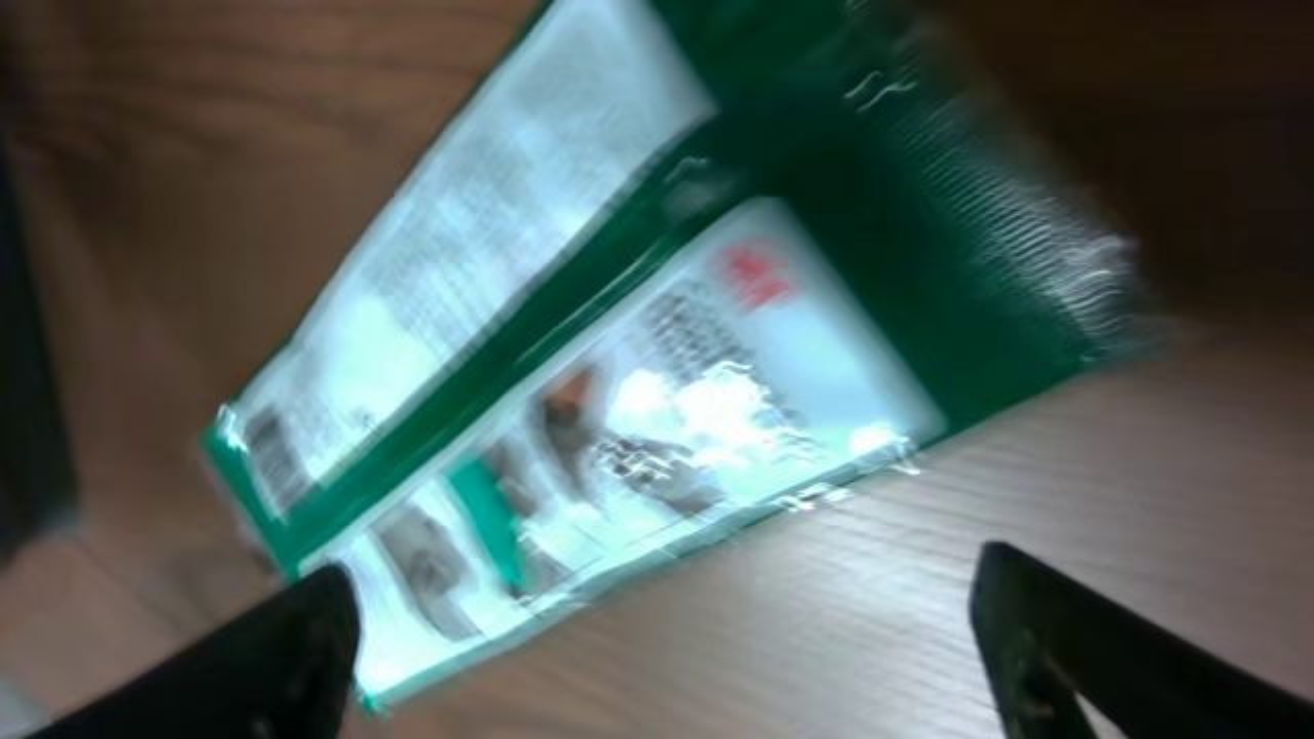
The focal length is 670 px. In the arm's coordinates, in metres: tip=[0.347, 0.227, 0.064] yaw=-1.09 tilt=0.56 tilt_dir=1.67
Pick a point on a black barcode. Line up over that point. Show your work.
Black barcode: pixel (284, 485)
Spot straight below the gripper: (804, 461)
Gap right in the picture ~ -0.211 m
Gap up in the picture ~ -0.051 m
Picture right, in the arm's axes = (cos(yaw), sin(yaw)) = (cos(-1.09), sin(-1.09)) = (0.462, -0.887)
Picture up, in the arm's axes = (-sin(yaw), cos(yaw)) = (0.887, 0.462)
Move = gap right * picture right + gap up * picture up = -0.211 * (0.462, -0.887) + (-0.051) * (0.887, 0.462) = (-0.143, 0.164) m
New position = tip + move = (0.347, 0.227) + (-0.143, 0.164) = (0.204, 0.391) m
Distance to move = sqrt((-0.143)**2 + 0.164**2) = 0.218 m
Lined up before moving (within 0.02 m)? 0.218 >= 0.02, so no
